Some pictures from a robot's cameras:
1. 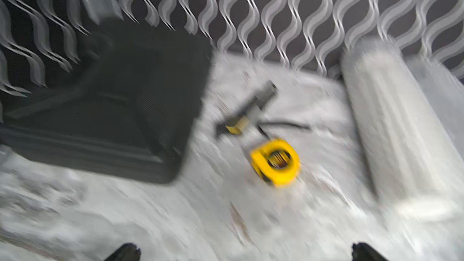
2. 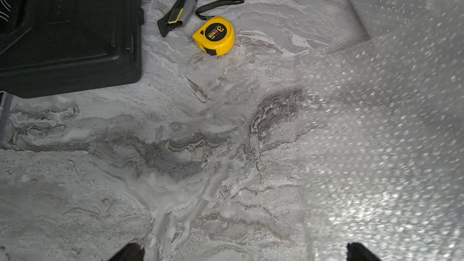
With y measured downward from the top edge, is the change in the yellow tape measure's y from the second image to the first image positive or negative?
Positive

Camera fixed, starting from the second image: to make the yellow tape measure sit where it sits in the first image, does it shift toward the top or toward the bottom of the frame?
Toward the bottom

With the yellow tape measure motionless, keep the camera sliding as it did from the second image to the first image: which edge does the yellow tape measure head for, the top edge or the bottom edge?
The bottom edge

